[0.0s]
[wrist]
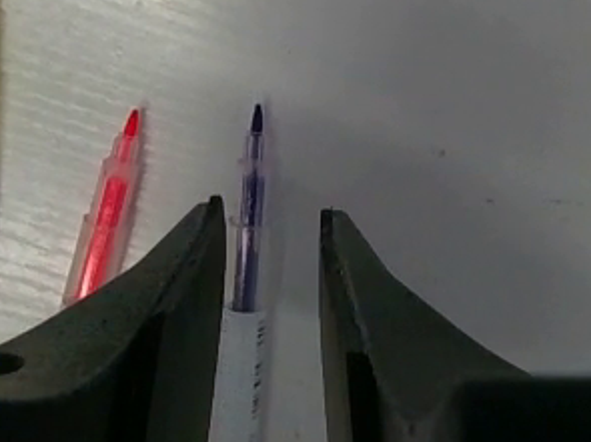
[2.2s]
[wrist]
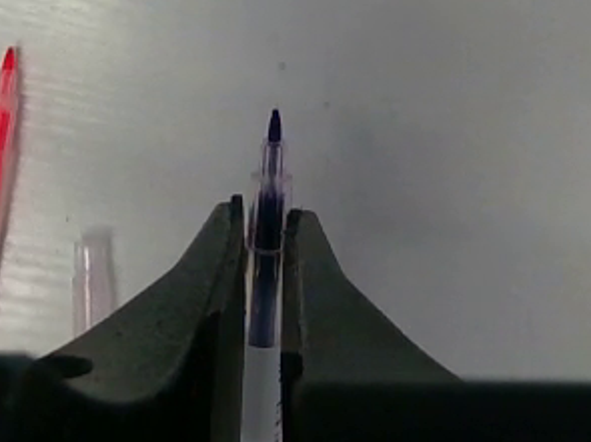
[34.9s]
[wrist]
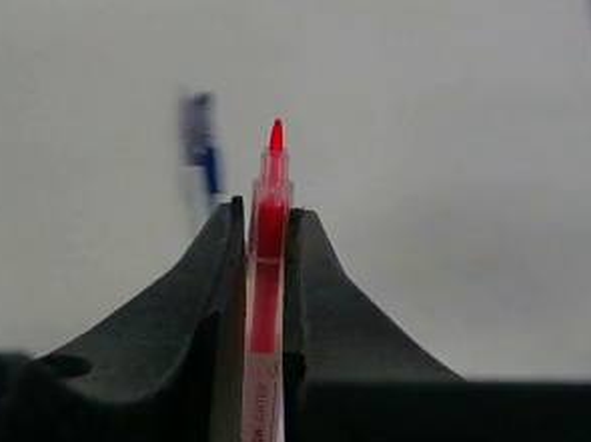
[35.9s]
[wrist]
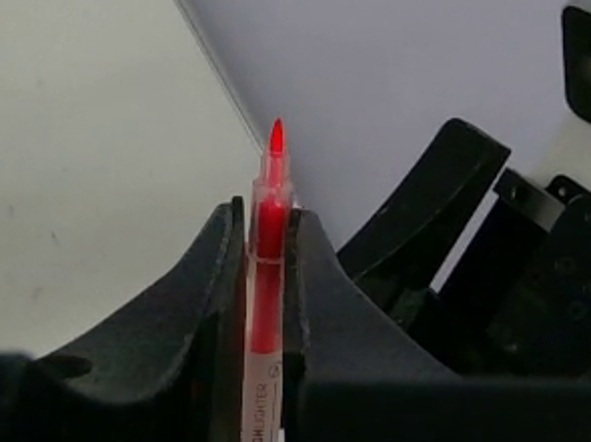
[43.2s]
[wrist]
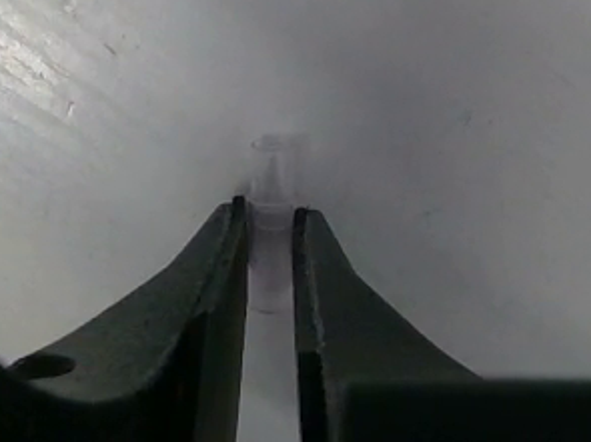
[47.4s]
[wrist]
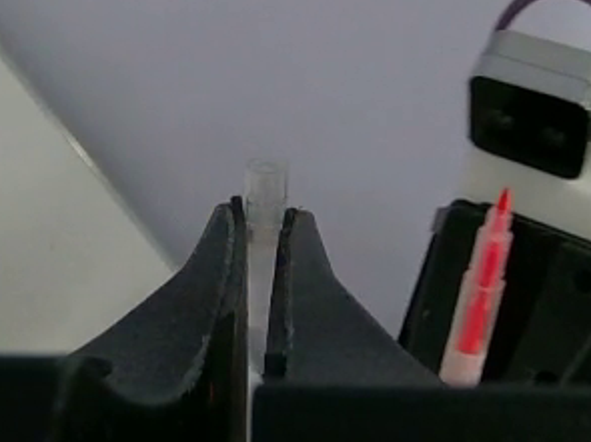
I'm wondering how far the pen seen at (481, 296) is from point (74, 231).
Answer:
52.8 centimetres.
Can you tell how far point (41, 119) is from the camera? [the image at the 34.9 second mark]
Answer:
44.3 centimetres.
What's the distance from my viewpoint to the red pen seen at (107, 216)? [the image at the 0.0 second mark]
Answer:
17.4 centimetres.
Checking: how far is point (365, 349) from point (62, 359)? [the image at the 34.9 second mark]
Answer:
3.1 centimetres.
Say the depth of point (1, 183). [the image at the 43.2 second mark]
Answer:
14.8 centimetres.
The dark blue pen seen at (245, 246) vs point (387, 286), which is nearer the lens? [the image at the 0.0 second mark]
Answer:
Point (387, 286).
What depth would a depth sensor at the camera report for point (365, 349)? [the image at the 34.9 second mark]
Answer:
8.4 centimetres.
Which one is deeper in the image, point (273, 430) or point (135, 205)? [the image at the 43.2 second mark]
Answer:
Point (273, 430).
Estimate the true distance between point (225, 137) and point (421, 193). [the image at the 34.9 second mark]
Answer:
17.2 centimetres.
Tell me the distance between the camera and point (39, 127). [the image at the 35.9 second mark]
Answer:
61.7 centimetres.
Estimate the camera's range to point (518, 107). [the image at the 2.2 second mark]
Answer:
21.9 centimetres.
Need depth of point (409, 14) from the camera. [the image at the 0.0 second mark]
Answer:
16.8 centimetres.
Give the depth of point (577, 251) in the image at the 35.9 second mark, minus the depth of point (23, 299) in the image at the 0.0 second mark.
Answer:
3.1 centimetres.
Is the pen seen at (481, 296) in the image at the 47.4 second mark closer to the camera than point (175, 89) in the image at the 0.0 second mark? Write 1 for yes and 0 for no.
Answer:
0
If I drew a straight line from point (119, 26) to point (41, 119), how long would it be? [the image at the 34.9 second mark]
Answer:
7.9 centimetres.
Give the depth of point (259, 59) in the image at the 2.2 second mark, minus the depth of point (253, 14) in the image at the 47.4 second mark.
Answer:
-55.8 centimetres.
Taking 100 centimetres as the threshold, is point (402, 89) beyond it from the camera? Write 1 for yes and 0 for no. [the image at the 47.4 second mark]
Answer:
0
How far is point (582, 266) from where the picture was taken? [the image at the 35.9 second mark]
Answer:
21.3 centimetres.
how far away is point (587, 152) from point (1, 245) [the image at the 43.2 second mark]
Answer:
11.6 centimetres.
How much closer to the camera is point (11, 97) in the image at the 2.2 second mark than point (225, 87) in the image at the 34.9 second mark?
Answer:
32.1 centimetres.
